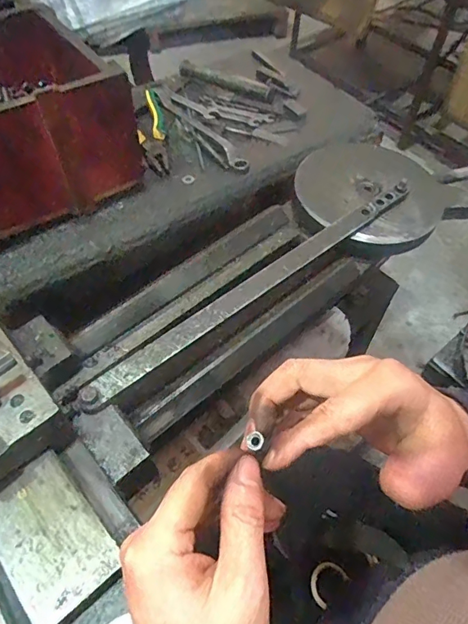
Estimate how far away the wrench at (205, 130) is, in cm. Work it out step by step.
Edge pixels: (159, 88), (244, 172)
True size across the view ≈ 18.3 cm
Size in the image = √((244 − 159)² + (172 − 88)²) = 120 px
Focal length ≈ 450 px
Depth = focal length × true size ÷ size in the image = 450 × 18.3 ÷ 120 = 68.6 cm
